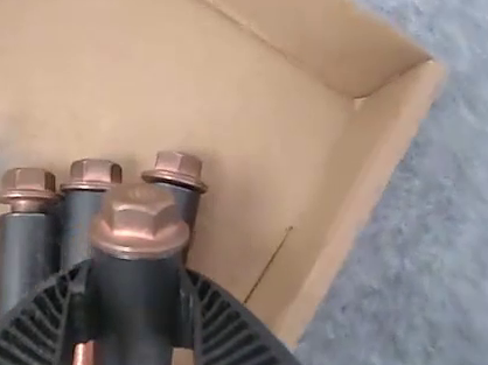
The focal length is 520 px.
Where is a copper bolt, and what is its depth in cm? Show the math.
Location: (28, 188)
Opposite edges: (0, 190), (55, 190)
Size in the image = 55 - 0 = 55 px
True size: about 1.7 cm
Distance from the camera = focal length * true size / size in the image = 520 * 1.7 / 55 = 16.1 cm
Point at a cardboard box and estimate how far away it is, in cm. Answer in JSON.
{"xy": [56, 39], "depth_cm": 18.8}
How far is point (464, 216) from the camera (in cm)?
18.1
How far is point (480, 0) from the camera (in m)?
0.202
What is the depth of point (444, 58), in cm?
19.5
